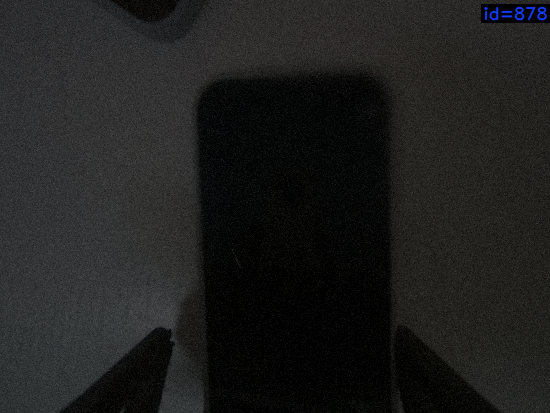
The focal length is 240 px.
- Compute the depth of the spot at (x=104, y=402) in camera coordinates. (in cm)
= 6
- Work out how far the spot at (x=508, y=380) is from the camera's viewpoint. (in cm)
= 10
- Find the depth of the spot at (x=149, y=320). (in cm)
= 11
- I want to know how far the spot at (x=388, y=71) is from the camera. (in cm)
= 10
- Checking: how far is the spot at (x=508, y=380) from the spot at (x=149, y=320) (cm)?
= 15
